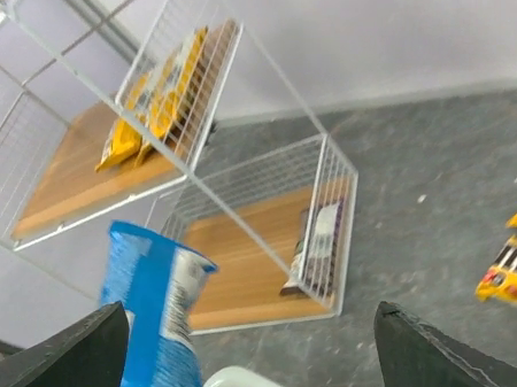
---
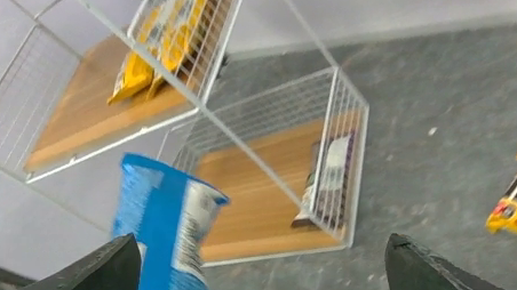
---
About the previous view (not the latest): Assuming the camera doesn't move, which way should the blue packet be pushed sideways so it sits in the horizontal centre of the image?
Right.
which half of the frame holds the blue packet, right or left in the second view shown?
Left.
